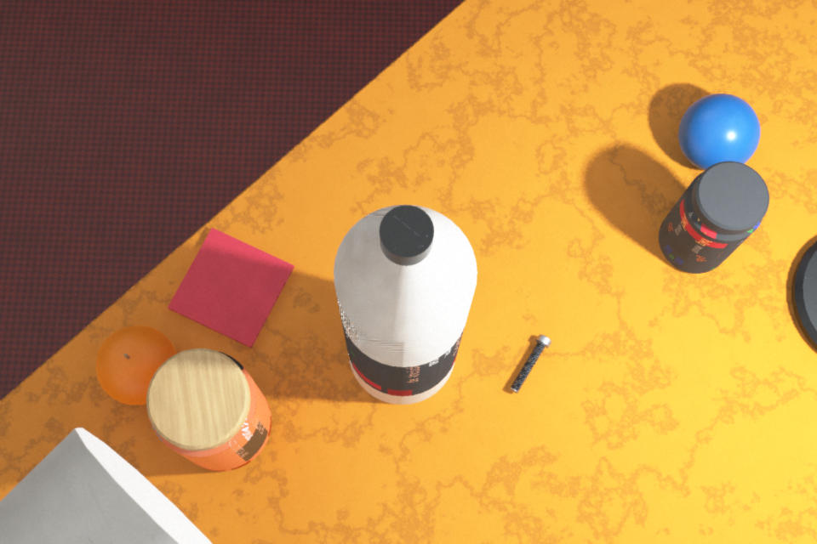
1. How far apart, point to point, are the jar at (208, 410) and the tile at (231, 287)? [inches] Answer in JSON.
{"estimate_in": 6.7}
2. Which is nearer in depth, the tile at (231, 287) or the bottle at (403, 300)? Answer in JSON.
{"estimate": "bottle"}
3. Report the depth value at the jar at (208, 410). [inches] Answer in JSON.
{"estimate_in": 28.8}
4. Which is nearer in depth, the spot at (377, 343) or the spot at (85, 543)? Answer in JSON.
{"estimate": "spot at (85, 543)"}
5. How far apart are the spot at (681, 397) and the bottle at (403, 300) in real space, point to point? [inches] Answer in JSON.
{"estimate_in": 13.8}
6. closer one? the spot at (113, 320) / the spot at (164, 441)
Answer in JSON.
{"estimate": "spot at (164, 441)"}
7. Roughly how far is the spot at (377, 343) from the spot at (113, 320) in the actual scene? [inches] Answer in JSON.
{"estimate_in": 12.3}
